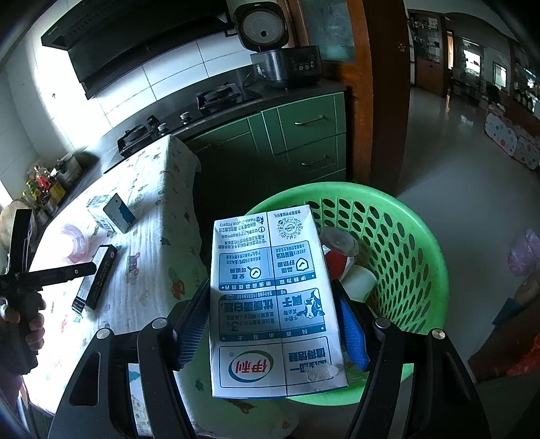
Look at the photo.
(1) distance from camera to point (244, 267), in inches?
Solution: 4.5 inches.
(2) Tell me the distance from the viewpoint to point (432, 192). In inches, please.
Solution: 45.3 inches.
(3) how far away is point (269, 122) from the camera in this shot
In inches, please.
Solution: 28.9 inches.
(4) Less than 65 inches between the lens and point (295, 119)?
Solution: Yes.
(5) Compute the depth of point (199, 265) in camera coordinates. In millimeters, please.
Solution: 363 millimeters.
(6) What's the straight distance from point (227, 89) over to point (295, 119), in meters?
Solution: 0.355 meters.
